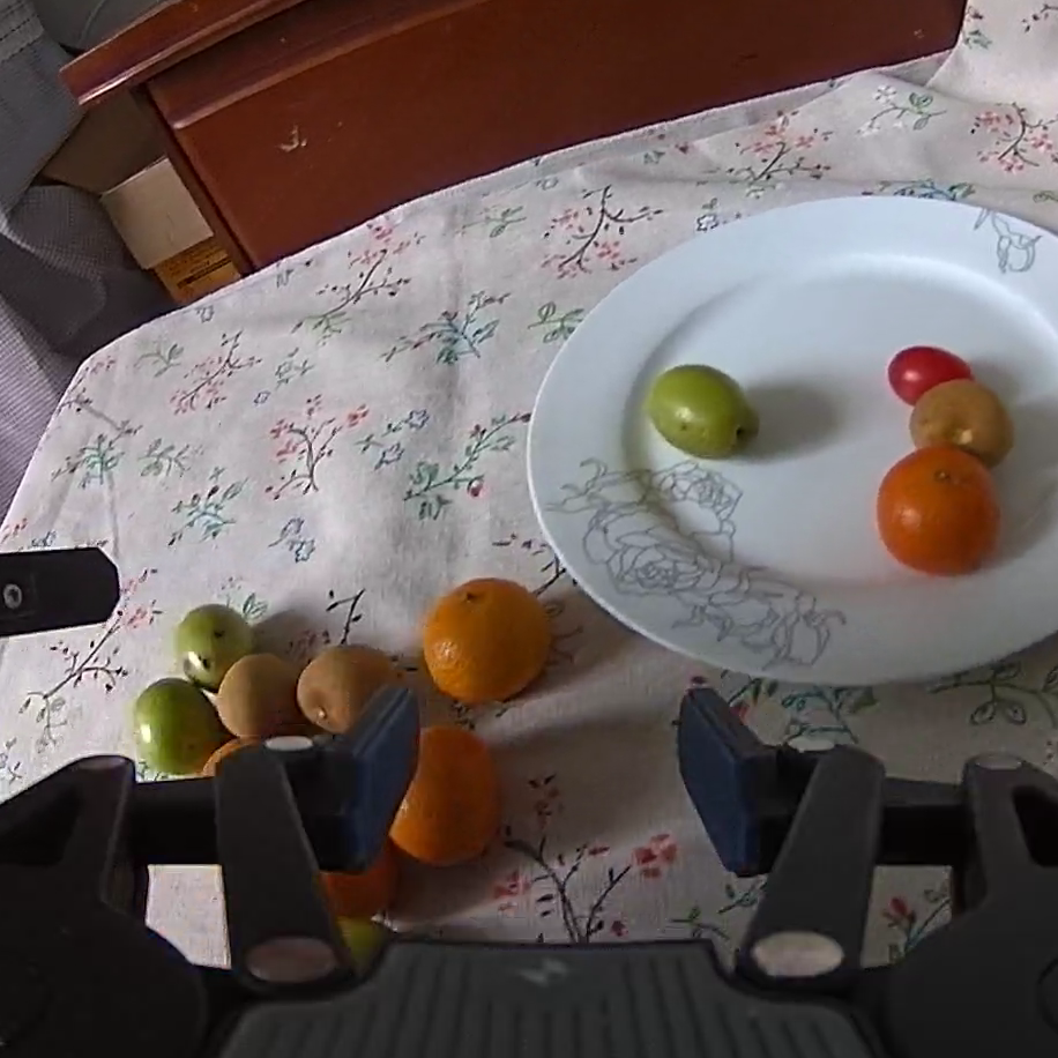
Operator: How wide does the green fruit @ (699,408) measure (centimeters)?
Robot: 3.3 cm
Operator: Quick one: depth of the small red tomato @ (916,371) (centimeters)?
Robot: 23.2 cm
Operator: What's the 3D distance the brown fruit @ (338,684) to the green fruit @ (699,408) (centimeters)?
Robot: 12.7 cm
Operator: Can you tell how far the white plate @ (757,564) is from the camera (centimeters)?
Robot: 22.7 cm
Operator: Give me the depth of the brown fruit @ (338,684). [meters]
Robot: 0.227 m
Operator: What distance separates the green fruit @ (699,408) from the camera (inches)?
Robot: 9.5 in
